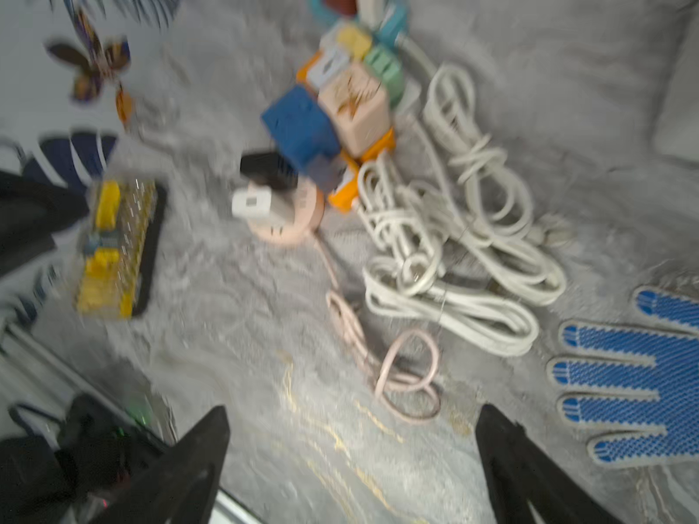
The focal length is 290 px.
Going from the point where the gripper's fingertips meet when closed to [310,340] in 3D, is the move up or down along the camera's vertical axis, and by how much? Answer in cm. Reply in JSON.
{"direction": "down", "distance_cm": 4.1}

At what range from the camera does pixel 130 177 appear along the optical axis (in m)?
0.490

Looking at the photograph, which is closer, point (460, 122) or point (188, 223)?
point (460, 122)

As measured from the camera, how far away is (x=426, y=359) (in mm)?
329

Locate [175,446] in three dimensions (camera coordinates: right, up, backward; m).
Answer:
(-0.045, -0.044, -0.077)

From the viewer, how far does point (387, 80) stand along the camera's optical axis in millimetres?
340

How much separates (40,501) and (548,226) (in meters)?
0.575

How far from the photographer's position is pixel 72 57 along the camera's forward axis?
49.7 centimetres

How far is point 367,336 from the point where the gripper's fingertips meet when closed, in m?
0.256

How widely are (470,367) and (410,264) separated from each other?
124mm

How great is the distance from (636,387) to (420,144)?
326 millimetres

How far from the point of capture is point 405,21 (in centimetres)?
40.5

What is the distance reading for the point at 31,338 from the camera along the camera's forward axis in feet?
1.597

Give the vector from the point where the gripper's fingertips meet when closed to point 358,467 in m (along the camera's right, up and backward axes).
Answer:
(0.007, -0.163, -0.233)

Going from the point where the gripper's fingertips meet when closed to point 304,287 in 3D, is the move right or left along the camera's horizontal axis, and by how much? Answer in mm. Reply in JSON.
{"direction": "left", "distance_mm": 61}

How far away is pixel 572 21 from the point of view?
0.348 meters

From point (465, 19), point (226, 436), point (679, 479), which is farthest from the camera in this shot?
point (465, 19)

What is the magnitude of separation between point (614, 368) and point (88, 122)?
818mm

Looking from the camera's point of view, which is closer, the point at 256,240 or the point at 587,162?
the point at 587,162

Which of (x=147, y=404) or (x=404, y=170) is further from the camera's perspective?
(x=147, y=404)

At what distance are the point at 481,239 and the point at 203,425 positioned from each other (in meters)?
0.298

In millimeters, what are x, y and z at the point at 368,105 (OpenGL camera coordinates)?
(20, 153, -305)

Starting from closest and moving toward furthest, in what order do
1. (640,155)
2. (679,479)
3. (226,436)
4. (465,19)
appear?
(226,436) → (679,479) → (640,155) → (465,19)

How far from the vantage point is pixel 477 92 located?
362 mm

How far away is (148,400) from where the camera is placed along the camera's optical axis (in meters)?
0.411

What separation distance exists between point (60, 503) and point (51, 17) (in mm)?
632

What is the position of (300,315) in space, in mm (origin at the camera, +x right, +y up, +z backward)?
(-62, -63, -375)
